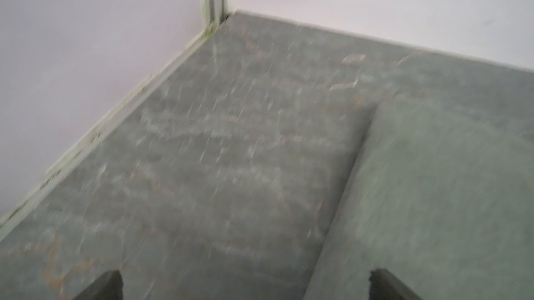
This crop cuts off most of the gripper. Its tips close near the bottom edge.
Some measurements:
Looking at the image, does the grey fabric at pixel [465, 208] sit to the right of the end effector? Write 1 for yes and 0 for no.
1
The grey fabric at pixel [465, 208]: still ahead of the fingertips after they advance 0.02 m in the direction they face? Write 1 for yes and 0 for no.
1
